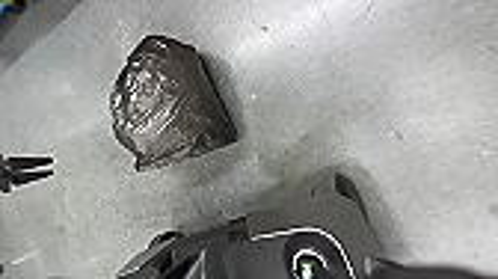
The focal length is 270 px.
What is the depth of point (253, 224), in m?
0.524
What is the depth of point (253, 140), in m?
0.753
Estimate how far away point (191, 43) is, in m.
0.808
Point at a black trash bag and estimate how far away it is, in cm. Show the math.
Position in the image: (173, 126)
Opposite edges: (135, 52), (186, 156)
Size in the image = sqrt((186 - 135)^2 + (156 - 52)^2) = 116 px
Real size ≈ 27.8 cm
Distance = focal length * real size / size in the image = 270 * 27.8 / 116 = 64.7 cm
